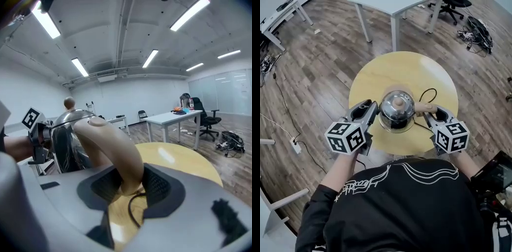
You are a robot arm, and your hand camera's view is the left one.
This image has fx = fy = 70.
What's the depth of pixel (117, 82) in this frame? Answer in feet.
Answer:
13.1
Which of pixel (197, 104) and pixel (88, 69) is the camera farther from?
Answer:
pixel (88, 69)
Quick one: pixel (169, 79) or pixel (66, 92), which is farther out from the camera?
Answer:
pixel (169, 79)
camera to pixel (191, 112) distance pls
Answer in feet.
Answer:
2.9
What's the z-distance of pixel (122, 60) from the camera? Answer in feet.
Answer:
10.0
